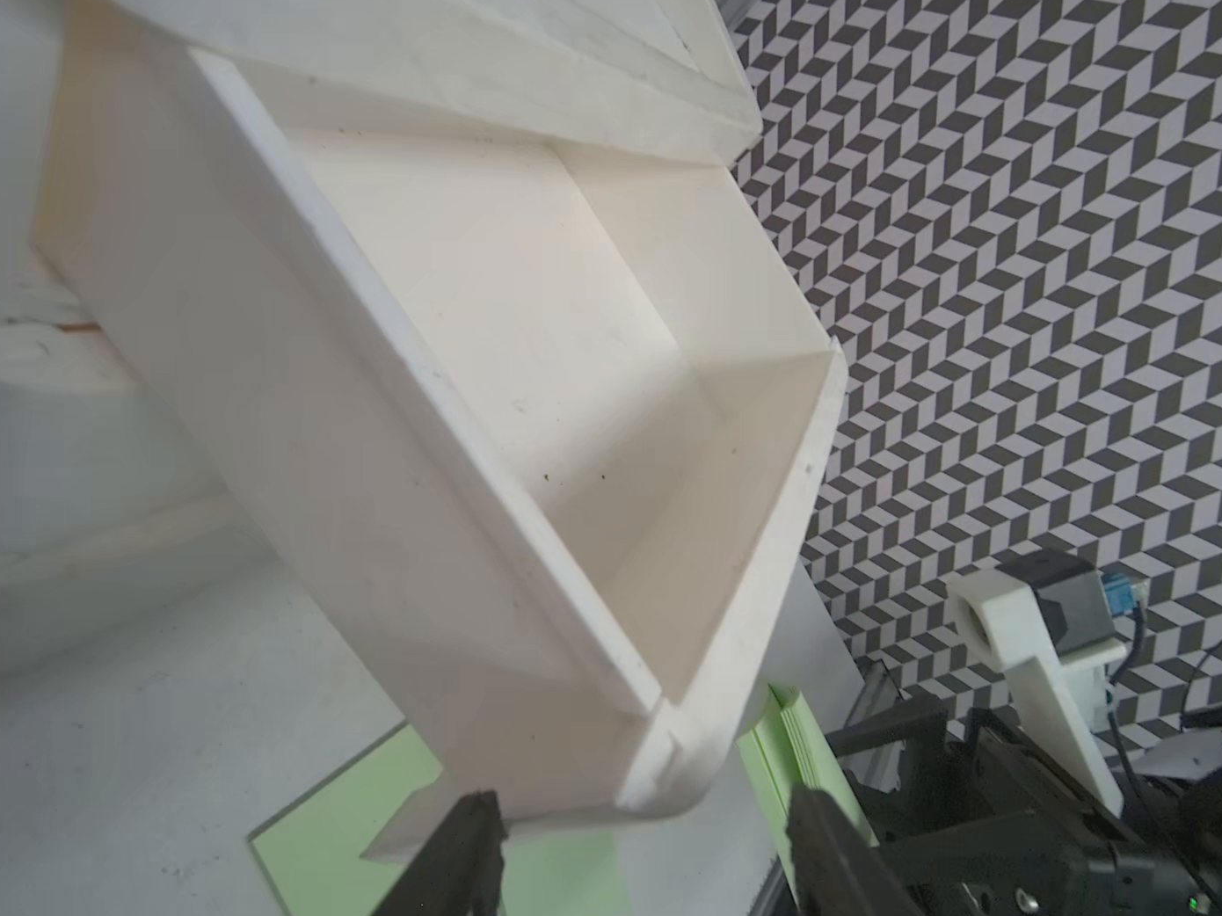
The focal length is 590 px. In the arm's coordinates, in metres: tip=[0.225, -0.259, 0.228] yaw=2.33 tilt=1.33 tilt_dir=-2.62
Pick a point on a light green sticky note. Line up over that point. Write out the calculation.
Light green sticky note: pixel (562, 881)
Going straight down, the gripper lands at: (619, 800)
Offset right in the image ≈ 0.164 m, ignoring height (the point only appears left of the landing spot because of the viewpoint)
Offset up in the image ≈ 0.039 m, ignoring height (the point only appears below the landing spot because of the viewpoint)
Image right, in the arm's axes = (cos(yaw), sin(yaw)) = (cos(2.33), sin(2.33)) = (-0.688, 0.725)
Image up, in the arm's axes = (-sin(yaw), cos(yaw)) = (-0.725, -0.688)
Move = offset right × image right + offset up × image up = 0.164 × (-0.688, 0.725) + 0.039 × (-0.725, -0.688) = (-0.141, 0.092) m
Target = tip + move = (0.225, -0.259) + (-0.141, 0.092) = (0.084, -0.167) m
Distance to move = √((-0.141)² + 0.092²) = 0.168 m
Lined up before the move (within 0.02 m)? 0.168 ≥ 0.02, so no
